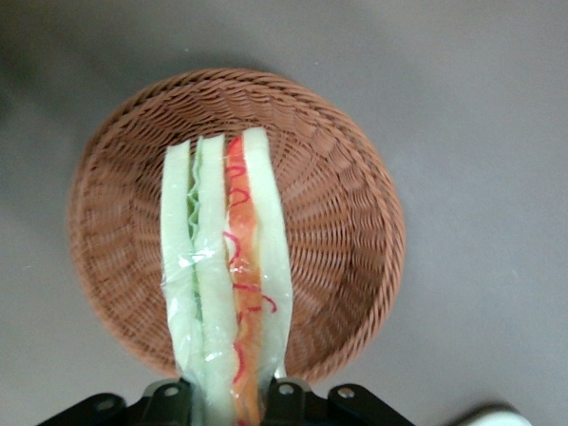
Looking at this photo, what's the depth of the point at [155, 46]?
331 mm
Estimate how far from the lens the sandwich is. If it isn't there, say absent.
126 mm
